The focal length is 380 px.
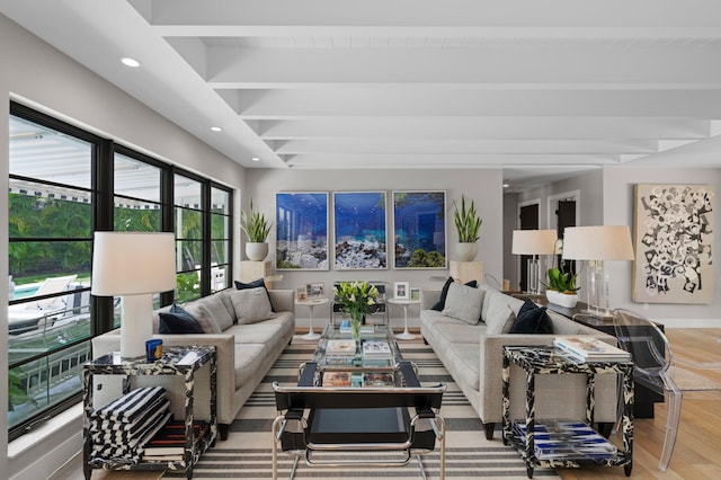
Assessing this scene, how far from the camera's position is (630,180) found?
5879mm

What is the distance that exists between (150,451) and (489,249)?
5.05m

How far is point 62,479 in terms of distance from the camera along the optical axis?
2182 millimetres

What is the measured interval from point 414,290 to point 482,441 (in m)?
3.32

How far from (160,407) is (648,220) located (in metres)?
6.75

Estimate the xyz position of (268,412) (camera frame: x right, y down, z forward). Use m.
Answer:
(-0.72, 1.36, 3.00)

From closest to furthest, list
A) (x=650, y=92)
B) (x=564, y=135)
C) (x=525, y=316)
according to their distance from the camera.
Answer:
(x=525, y=316), (x=650, y=92), (x=564, y=135)

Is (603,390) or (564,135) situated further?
(564,135)

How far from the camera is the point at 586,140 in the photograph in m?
4.05

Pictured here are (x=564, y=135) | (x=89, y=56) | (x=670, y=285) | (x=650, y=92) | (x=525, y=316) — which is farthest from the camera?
(x=670, y=285)

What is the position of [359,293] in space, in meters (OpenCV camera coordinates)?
(-0.01, 0.51, 3.61)

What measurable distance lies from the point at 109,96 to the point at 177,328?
1.72 meters

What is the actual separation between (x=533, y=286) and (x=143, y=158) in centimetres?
456

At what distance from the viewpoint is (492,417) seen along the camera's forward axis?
254cm

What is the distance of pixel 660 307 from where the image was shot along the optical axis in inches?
234

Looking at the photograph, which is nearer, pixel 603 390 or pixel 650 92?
pixel 603 390

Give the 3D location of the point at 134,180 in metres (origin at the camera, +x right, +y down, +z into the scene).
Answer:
(-1.95, -0.51, 3.31)

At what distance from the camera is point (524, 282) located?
8.15 m

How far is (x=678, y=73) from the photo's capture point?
2.57m

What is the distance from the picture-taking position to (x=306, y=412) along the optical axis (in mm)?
2725

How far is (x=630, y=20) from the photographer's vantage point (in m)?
1.92

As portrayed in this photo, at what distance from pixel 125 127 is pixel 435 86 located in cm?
233

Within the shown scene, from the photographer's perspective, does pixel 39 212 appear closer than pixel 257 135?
Yes
